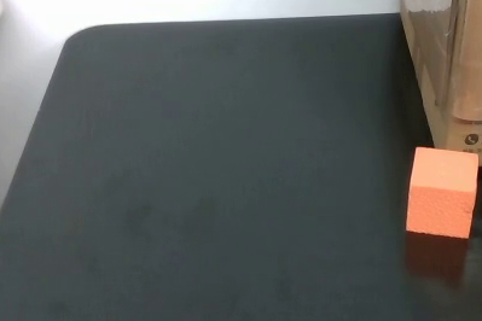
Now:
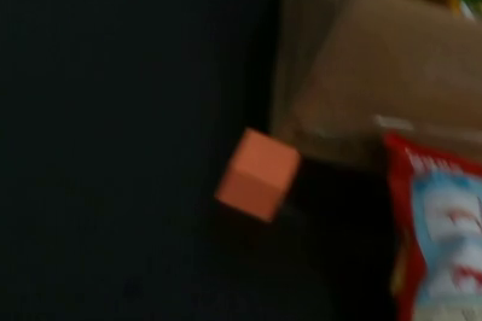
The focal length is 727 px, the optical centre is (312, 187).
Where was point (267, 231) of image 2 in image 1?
[471, 248]
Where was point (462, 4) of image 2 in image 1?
out of view
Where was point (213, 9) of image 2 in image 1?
[341, 65]
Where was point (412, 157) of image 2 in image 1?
out of view
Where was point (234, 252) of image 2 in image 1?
[442, 277]
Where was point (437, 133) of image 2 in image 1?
out of view
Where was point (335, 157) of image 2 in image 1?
out of view
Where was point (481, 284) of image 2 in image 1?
out of view
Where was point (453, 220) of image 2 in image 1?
out of view
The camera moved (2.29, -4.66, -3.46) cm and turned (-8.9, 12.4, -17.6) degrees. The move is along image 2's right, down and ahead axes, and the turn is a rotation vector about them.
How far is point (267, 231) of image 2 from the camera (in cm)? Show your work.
In image 1: (471, 248)
Lens distortion: small
Without the rotation = (471, 248) rotated by (8.9, -12.4, 17.6) degrees = (305, 156)
Shift in y = 156 − 231 = -75 px
Pixels from centre = 156 − 187 = -31 px
Depth = (focal length × move down − pixels from centre × move ahead) ÷ shift = (727 × (-4.66) − (-31) × (-3.46)) ÷ (-75) = (-3387.82 − 107.26) ÷ (-75) = -3495.08 ÷ (-75) = 46.6 cm
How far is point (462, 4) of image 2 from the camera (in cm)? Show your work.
In image 1: out of view, so can't triangulate
Depth ≈ 52.0 cm
